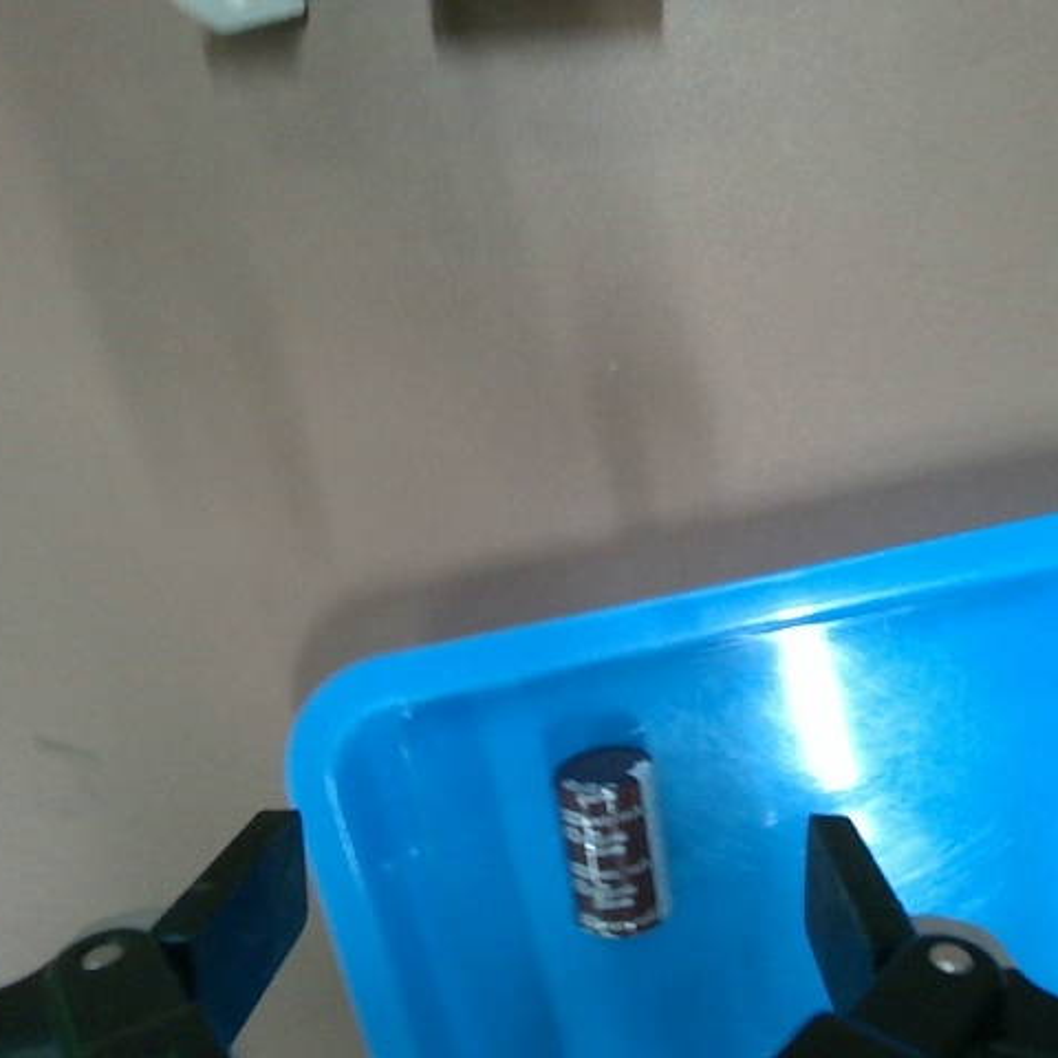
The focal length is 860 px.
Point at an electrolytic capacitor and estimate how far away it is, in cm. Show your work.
Position in the image: (611, 840)
Edge pixels: (600, 749), (622, 937)
Size in the image = √((622 − 600)² + (937 − 749)²) = 189 px
Physical size ≈ 5.3 cm
Depth = focal length × physical size ÷ size in the image = 860 × 5.3 ÷ 189 = 24.1 cm
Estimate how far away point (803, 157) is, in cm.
23.1
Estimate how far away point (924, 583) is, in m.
0.219
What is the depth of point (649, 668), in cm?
25.6
